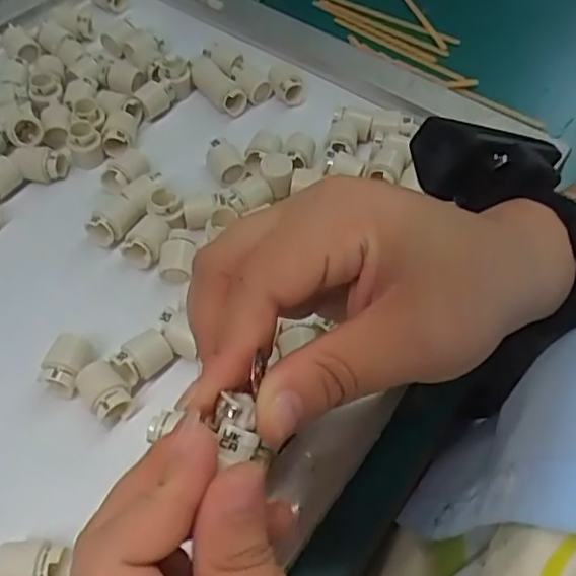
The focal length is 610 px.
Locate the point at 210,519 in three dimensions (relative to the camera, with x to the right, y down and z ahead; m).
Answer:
(-0.019, 0.058, 0.154)

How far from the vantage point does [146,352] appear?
304mm

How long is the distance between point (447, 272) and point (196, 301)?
77 millimetres

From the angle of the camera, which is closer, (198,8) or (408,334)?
(408,334)

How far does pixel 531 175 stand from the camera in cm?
24.7

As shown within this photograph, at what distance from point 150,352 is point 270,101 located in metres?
0.221

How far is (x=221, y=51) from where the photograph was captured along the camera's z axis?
0.445 m

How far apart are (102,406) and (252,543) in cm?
15.5

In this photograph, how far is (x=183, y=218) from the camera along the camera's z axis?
36.2 cm

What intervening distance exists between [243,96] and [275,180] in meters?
0.092

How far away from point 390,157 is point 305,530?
233 mm

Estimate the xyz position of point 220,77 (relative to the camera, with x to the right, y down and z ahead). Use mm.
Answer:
(-48, -149, 435)

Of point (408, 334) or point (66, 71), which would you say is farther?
point (66, 71)

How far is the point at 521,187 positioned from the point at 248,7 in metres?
0.316

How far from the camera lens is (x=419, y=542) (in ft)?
0.921

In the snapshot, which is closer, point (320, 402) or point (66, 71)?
point (320, 402)

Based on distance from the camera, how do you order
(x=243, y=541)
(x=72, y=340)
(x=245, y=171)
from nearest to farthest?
(x=243, y=541) < (x=72, y=340) < (x=245, y=171)

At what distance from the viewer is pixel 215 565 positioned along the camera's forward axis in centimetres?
15.2

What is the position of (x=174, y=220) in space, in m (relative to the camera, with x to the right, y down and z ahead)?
(-0.067, -0.040, 0.362)

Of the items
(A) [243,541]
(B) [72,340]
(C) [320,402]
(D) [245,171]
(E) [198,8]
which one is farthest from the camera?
(E) [198,8]

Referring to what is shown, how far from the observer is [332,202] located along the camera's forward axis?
183 millimetres

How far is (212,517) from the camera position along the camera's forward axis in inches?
6.05

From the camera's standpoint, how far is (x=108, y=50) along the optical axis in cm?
46.1
